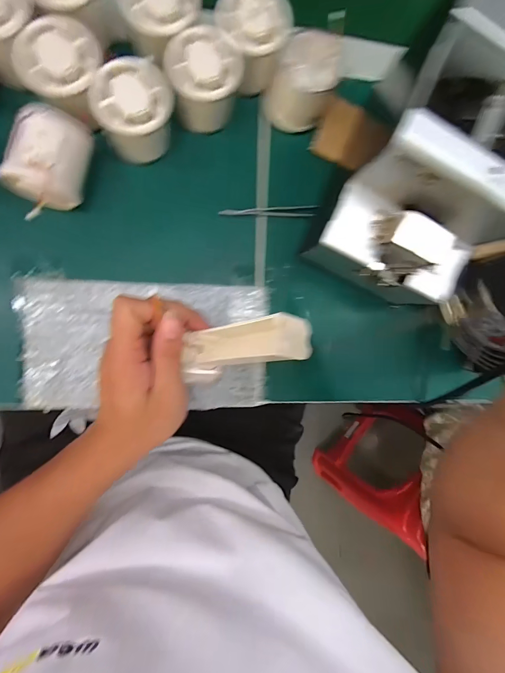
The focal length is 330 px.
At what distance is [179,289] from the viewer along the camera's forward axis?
0.33m

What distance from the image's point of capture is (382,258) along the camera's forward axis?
281mm

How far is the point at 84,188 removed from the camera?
0.990ft

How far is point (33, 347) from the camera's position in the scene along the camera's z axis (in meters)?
0.31

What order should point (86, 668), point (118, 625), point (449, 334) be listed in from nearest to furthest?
point (86, 668), point (118, 625), point (449, 334)

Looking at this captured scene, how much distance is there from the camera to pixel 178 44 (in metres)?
0.27

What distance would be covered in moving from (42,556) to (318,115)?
1.543 feet

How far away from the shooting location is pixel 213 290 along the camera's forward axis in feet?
1.09

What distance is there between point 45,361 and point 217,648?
26.4 cm

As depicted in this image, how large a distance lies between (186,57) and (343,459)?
99.9 cm

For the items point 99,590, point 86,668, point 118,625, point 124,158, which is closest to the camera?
point 86,668

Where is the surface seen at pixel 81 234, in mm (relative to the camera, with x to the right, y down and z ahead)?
(-162, -97, 313)

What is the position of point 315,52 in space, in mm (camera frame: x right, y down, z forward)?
(54, -244, 283)

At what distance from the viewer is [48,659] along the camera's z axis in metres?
0.18

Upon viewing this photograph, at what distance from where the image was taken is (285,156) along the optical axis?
13.54 inches

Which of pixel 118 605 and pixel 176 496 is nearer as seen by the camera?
pixel 118 605

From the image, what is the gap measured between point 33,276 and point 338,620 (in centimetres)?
36.8

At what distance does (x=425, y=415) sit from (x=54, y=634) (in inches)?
17.53

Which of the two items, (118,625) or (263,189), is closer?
(118,625)

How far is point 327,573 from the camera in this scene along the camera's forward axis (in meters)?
0.26

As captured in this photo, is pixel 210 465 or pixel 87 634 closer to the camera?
pixel 87 634

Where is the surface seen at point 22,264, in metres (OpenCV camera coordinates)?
(-0.213, -0.066, 0.305)

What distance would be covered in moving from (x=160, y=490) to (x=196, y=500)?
1.65 inches
